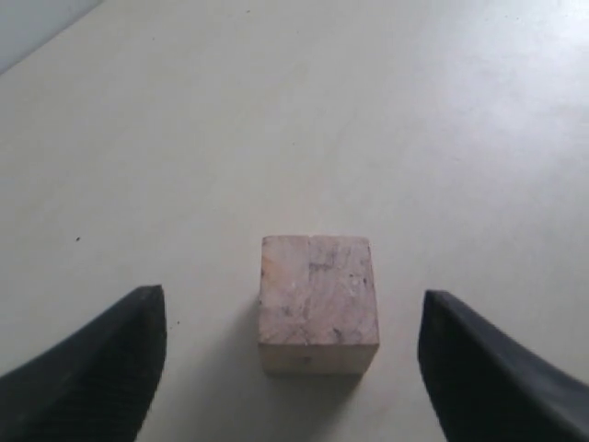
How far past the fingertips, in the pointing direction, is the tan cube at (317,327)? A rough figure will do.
2 centimeters
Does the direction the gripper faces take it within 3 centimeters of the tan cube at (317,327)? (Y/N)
Y
